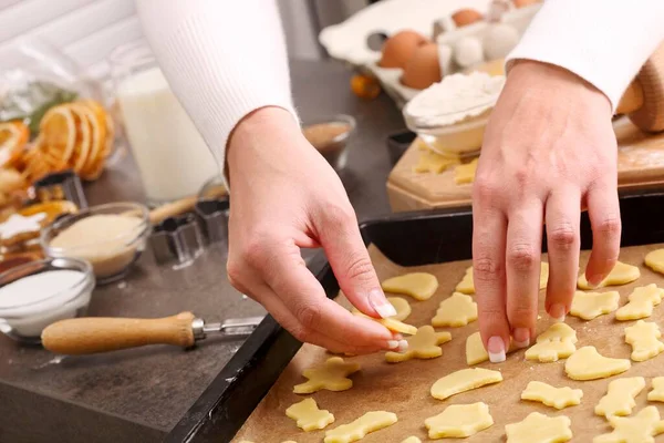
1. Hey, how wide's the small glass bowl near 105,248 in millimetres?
That'd be about 91 mm.
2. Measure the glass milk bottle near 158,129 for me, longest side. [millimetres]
150 mm.
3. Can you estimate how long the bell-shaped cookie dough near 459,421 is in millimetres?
I make the bell-shaped cookie dough near 459,421 about 40 mm.
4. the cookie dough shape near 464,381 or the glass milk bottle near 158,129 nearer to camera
The cookie dough shape.
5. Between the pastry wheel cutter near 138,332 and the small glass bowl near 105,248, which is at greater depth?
The small glass bowl is further away.
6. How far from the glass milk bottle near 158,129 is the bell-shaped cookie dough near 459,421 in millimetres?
Close to 505 mm.
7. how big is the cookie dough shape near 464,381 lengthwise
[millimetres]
That's around 45 mm.
